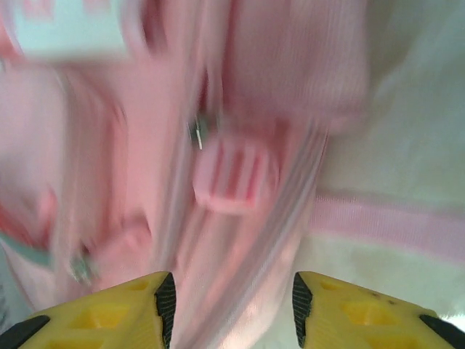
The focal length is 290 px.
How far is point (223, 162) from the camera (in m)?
0.130
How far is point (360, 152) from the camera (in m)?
0.170
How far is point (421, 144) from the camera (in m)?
0.150
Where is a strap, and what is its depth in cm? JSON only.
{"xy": [393, 222], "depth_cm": 16.3}
